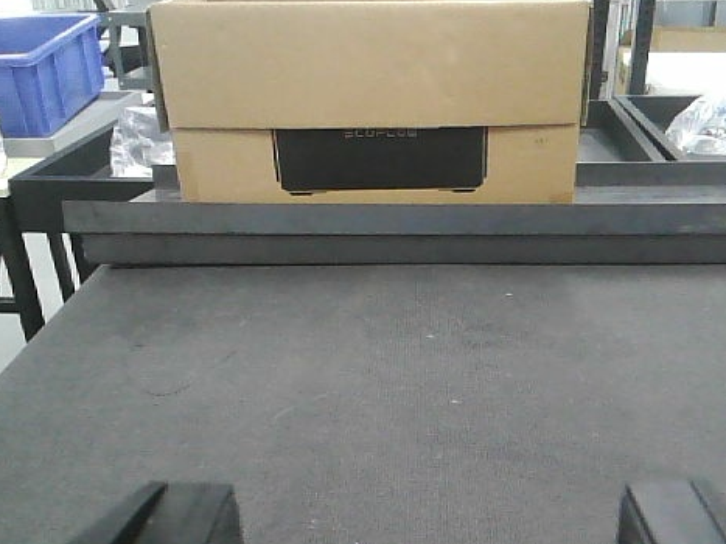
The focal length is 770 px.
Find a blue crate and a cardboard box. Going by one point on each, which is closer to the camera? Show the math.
Blue crate: pixel (27, 64), depth ≈ 143.4 cm
Cardboard box: pixel (369, 80), depth ≈ 84.6 cm
Compare the depths: 84.6 < 143.4
Closer: cardboard box
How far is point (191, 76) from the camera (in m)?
0.84
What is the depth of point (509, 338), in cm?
77.4
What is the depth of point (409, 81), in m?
0.85
